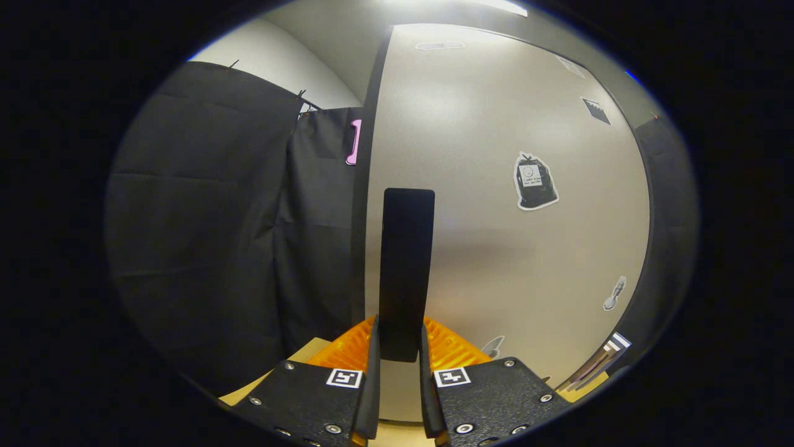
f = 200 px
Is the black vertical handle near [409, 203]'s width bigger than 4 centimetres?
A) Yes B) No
B) No
